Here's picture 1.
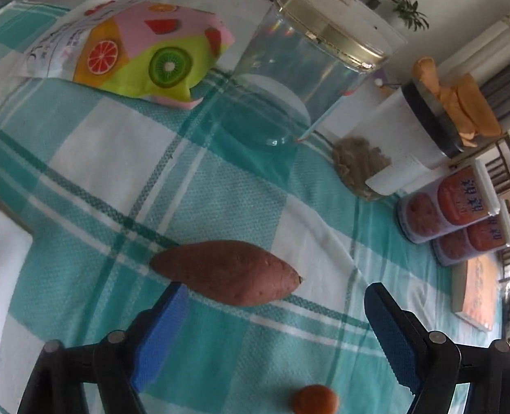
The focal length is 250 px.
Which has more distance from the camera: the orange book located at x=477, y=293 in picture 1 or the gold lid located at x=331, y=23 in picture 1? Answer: Probably the orange book.
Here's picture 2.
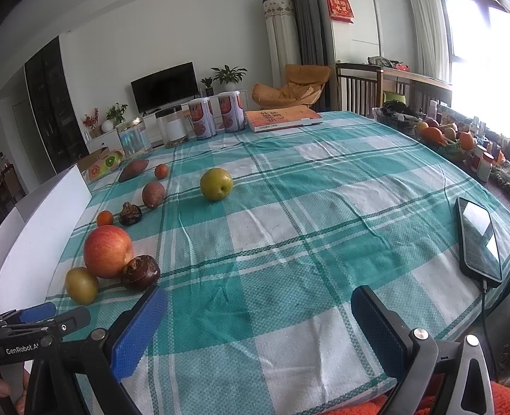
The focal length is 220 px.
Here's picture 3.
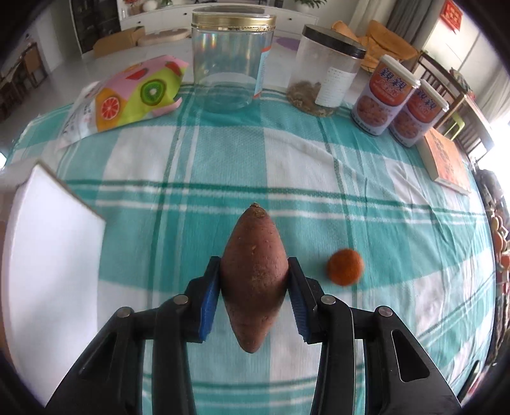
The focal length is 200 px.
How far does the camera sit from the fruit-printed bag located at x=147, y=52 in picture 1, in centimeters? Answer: It's roughly 15.3 cm from the lens.
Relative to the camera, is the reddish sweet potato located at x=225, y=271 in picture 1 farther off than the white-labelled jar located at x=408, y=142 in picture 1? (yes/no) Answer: no
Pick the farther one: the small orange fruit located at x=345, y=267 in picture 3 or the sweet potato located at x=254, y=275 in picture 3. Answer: That would be the small orange fruit.
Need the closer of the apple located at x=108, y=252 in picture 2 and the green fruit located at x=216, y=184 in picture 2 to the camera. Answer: It looks like the apple is nearer.
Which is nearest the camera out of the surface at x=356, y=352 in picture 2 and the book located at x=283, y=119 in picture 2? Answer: The surface at x=356, y=352 in picture 2 is nearer.
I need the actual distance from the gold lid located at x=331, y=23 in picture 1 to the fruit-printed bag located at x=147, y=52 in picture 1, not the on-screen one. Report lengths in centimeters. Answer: About 13.2 cm, straight-line.
